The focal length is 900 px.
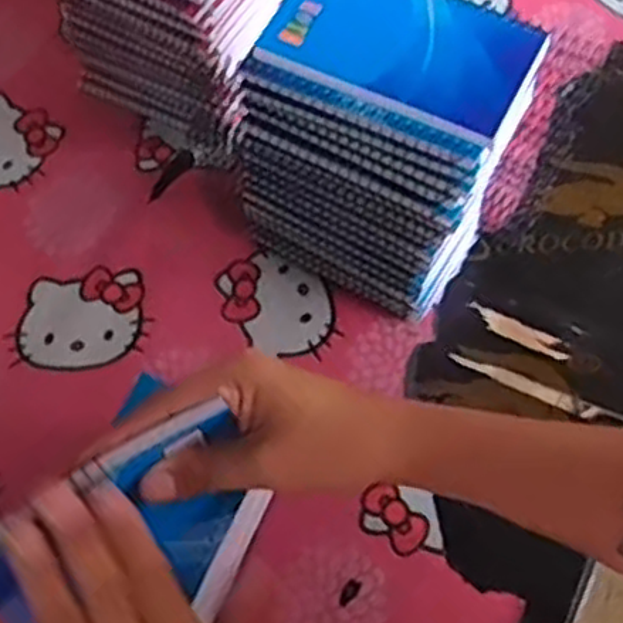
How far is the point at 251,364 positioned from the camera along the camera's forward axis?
418 mm

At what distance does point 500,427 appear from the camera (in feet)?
1.42

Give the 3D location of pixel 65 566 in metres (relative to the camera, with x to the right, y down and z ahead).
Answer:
(-0.103, 0.106, 0.382)

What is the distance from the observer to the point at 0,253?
634 millimetres

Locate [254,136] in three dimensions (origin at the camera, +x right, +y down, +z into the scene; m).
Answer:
(-0.032, -0.099, 0.504)

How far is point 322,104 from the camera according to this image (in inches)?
17.72

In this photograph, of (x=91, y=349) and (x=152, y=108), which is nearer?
(x=91, y=349)

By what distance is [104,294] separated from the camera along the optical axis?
61.9 cm

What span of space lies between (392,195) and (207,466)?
0.566 ft

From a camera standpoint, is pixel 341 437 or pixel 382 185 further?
pixel 382 185

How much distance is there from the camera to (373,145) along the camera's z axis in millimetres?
457

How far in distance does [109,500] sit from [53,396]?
215mm

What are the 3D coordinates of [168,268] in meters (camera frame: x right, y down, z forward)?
(-0.100, -0.030, 0.627)

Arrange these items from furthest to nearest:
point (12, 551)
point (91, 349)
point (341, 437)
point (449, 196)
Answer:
point (91, 349)
point (449, 196)
point (341, 437)
point (12, 551)

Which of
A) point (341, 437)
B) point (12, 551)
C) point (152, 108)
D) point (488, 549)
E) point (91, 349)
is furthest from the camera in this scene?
point (152, 108)

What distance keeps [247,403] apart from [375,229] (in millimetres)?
157

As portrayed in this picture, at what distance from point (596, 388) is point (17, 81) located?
1.604 ft

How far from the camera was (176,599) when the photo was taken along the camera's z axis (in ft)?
1.32

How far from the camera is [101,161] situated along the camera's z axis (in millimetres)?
671

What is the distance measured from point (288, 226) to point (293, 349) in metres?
0.08

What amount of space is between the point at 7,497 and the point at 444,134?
0.35 metres

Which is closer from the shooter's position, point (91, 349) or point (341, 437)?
point (341, 437)

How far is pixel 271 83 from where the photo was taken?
1.498 feet
